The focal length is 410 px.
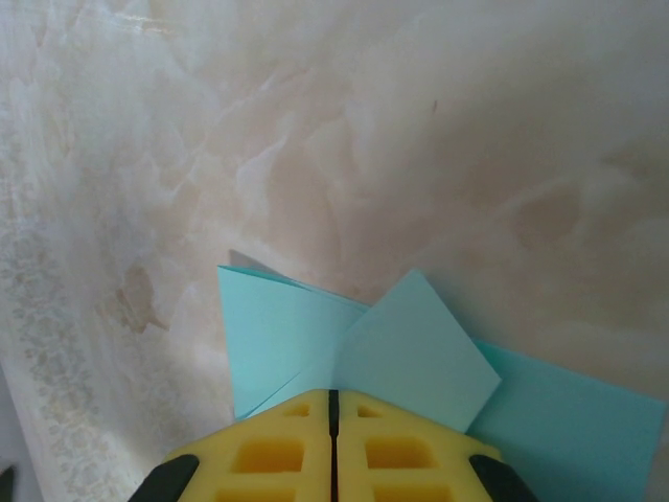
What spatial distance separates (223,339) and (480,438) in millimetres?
80

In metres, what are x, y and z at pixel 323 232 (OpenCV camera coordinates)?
(-0.002, -0.005, 0.086)

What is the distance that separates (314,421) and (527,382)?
37 mm

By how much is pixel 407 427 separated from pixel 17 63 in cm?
24.4

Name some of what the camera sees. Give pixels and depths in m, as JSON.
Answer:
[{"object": "tabletop", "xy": [366, 126], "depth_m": 0.073}, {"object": "folded teal sheet", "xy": [413, 350], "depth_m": 0.077}]

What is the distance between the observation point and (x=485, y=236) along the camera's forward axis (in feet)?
0.207

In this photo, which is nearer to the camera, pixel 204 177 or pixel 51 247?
pixel 204 177

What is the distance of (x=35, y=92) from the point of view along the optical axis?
0.628ft

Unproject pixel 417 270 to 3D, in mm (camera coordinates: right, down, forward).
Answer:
(15, 3, 73)

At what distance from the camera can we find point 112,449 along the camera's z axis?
24.6 centimetres

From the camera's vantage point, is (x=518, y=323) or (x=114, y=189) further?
(x=114, y=189)

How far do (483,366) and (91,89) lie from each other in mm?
159

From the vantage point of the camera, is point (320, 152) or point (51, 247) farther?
point (51, 247)

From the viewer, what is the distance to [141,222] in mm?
144

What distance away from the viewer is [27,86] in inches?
7.74

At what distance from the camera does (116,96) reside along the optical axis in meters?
0.136

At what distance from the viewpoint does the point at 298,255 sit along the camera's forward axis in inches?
3.66

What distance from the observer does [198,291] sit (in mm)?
128
